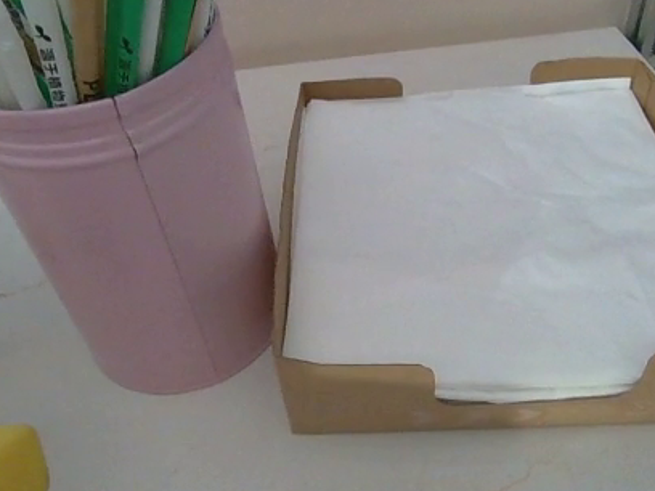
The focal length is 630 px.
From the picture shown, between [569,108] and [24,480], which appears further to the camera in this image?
[569,108]

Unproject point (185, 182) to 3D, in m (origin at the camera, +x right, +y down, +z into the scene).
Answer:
(-0.051, -0.023, 0.230)

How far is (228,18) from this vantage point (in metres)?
0.508

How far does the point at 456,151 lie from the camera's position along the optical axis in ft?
1.118

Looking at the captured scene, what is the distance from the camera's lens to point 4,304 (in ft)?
1.169

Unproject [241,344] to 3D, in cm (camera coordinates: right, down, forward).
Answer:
(-4.0, 4.6, 29.9)

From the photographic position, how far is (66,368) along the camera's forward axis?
31.9 cm

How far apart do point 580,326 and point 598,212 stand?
0.226ft

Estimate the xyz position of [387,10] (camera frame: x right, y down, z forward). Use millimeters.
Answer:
(50, -194, 515)

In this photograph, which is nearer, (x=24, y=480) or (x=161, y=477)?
(x=24, y=480)

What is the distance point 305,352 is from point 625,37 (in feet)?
1.509

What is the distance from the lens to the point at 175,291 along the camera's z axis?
258 mm

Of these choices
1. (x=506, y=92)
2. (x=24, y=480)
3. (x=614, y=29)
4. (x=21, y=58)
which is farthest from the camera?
(x=614, y=29)

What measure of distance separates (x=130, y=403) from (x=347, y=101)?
0.210 meters

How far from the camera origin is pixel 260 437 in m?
0.281

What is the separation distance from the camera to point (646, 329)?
0.823ft

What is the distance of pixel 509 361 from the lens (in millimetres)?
251

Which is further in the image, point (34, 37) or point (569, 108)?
point (569, 108)

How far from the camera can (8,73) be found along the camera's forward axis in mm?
183

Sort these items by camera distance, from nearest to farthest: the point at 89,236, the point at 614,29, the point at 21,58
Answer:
the point at 21,58, the point at 89,236, the point at 614,29

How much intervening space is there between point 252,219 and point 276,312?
44mm

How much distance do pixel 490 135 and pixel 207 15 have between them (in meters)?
0.188

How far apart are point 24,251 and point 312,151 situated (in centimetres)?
18.6
